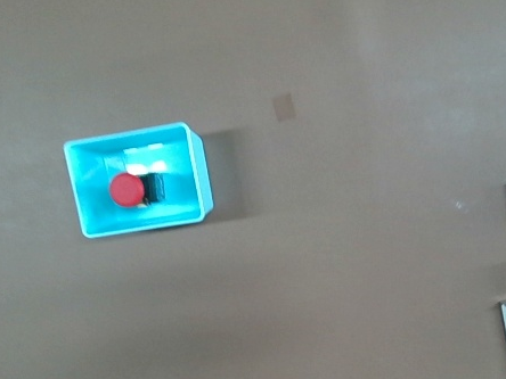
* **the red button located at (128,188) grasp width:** 4 centimetres
